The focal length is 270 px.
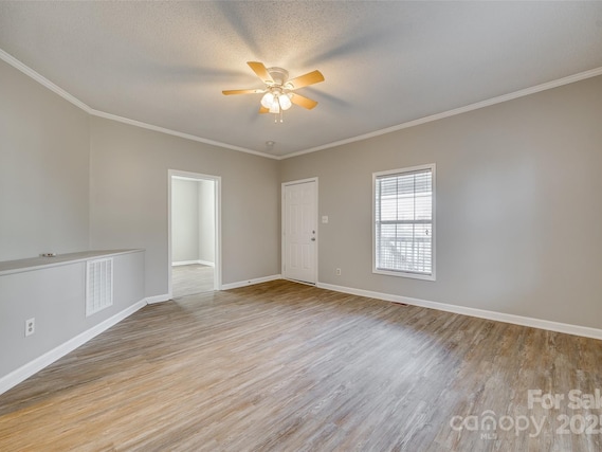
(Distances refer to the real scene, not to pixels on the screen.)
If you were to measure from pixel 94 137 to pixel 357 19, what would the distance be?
3.68 meters

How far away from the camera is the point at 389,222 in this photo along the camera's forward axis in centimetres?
445

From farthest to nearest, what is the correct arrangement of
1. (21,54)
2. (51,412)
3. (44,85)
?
1. (44,85)
2. (21,54)
3. (51,412)

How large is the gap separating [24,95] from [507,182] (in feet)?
17.7

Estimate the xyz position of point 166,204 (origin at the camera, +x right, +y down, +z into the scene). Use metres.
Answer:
(-2.21, -0.35, 4.42)

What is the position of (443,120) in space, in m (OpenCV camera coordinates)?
(2.02, -1.50, 3.85)

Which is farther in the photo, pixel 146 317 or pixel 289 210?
pixel 289 210

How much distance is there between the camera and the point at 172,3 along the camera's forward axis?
1903mm

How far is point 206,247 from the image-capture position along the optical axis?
841 cm

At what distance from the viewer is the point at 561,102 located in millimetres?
3043

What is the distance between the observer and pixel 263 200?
5.87 m

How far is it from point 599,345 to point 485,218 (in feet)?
5.31

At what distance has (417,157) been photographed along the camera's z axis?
4101 millimetres

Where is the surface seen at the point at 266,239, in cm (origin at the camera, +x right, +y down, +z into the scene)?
(-77, 30, 591)

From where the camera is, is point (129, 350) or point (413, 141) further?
point (413, 141)

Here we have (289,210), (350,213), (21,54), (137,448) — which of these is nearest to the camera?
(137,448)

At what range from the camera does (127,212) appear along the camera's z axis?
400cm

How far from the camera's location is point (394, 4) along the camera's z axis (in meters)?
1.92

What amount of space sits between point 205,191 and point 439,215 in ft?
22.2

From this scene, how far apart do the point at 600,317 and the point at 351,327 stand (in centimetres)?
256

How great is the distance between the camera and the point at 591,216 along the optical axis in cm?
288

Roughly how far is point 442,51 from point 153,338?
160 inches

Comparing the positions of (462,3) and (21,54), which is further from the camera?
(21,54)
